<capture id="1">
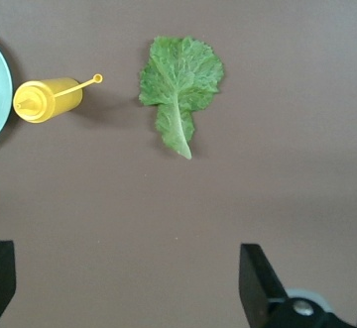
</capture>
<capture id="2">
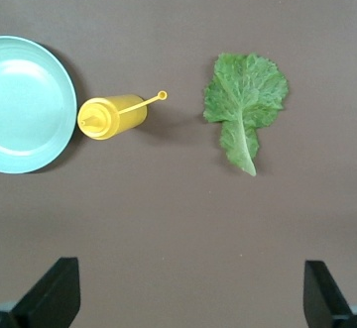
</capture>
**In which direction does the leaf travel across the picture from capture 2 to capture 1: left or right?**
Left

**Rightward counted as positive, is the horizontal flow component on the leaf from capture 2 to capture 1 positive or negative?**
Negative

